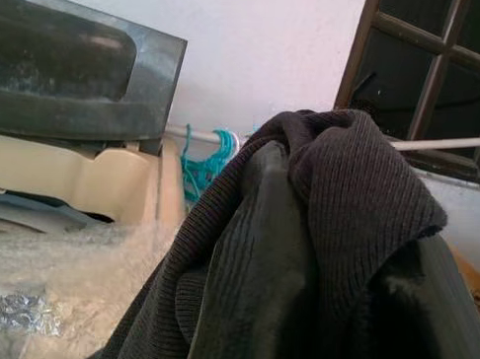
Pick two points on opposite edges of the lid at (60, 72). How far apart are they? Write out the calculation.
Real size: about 16.3 cm
Opposite edges: (43, 138), (78, 5)
Size in the image = sqrt((78 - 43)^2 + (138 - 5)^2) = 138 px
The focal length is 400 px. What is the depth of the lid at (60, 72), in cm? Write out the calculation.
Depth = focal length * real size / size in the image = 400 * 16.3 / 138 = 47.2 cm
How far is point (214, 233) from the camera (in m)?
0.083
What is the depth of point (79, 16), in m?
0.458
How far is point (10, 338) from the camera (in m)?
0.200
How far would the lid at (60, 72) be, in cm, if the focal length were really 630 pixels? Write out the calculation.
Depth = focal length * real size / size in the image = 630 * 16.3 / 138 = 74.4 cm
